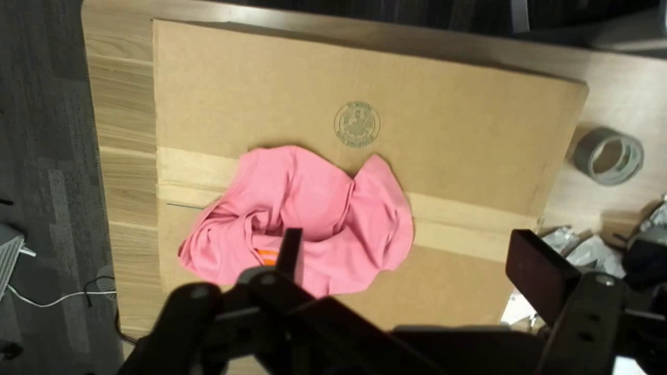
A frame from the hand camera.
> So how far away from us is the pink shirt near (320, 208) in this picture in cm? Roughly is fine. Return JSON.
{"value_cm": 45}
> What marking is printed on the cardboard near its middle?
There is a dark round stamp printed on it.
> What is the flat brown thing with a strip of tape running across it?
It is a cardboard box.
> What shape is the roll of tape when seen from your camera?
A round ring
